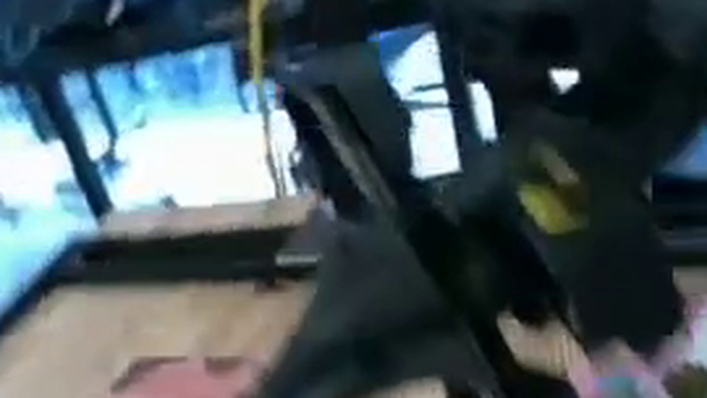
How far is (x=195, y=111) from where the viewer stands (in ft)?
11.835

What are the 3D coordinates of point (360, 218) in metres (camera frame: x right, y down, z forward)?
(0.002, 0.008, 0.313)

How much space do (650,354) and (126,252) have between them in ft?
2.300

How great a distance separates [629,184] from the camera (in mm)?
305

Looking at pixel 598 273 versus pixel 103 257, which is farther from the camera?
pixel 103 257

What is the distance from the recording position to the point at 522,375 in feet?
1.032

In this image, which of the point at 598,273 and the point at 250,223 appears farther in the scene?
the point at 250,223

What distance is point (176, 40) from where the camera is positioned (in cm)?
218.0

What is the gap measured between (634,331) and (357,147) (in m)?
0.106

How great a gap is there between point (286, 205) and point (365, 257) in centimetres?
60.1

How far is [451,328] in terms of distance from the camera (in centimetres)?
30.4

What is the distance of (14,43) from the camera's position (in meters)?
2.343

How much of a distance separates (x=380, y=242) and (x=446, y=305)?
0.032 meters

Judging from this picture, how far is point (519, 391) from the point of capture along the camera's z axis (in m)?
0.314

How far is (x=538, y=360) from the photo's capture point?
31.8cm

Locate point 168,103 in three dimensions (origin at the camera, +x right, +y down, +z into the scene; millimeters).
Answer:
(-785, -398, 3597)

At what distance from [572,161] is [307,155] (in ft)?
0.309

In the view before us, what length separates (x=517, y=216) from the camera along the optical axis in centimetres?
30.7

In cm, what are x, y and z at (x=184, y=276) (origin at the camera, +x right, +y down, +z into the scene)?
(-17.1, 7.8, 83.8)

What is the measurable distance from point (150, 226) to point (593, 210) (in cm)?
71.6
